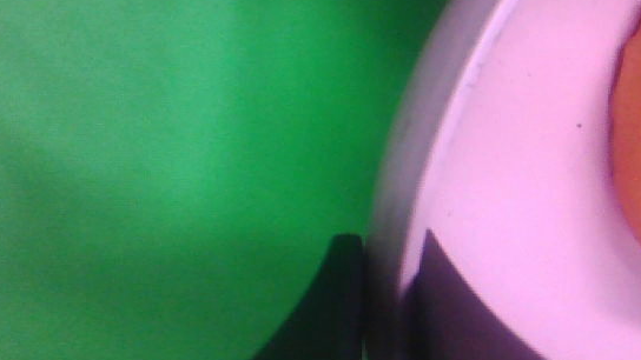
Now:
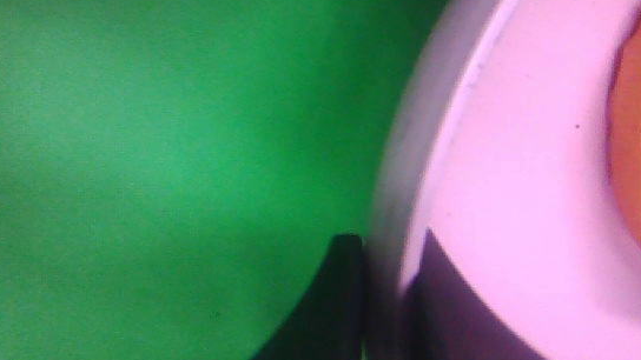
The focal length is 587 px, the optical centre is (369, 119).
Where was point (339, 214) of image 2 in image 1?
hidden
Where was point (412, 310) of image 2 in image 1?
on the gripper
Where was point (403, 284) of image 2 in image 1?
on the gripper
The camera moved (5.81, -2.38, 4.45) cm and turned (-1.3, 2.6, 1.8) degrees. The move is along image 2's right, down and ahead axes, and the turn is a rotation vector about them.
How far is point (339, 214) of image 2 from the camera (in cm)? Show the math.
In image 1: hidden, so can't triangulate
Depth by eye ≈ 22.0 cm
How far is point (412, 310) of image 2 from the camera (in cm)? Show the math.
In image 1: it moves with the camera, so can't triangulate
Depth by eye ≈ 8.7 cm
